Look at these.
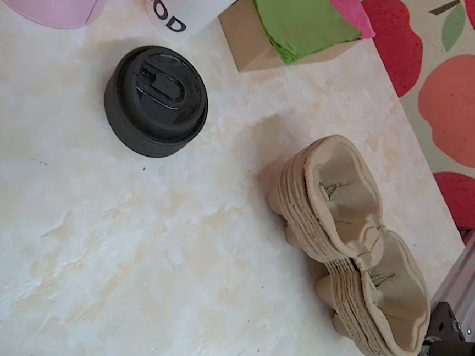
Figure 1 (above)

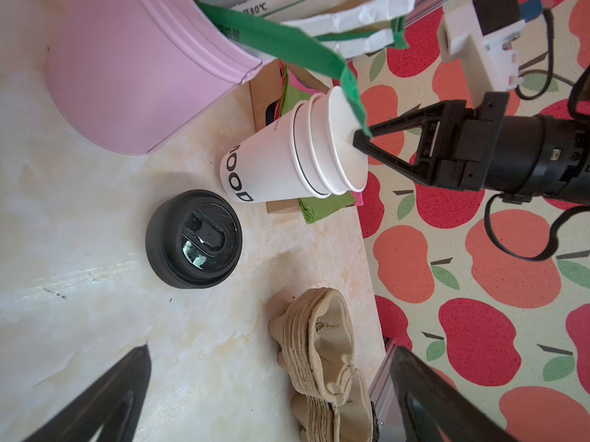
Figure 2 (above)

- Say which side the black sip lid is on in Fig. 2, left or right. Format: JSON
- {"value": "left"}
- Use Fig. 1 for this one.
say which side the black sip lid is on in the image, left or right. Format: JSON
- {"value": "left"}
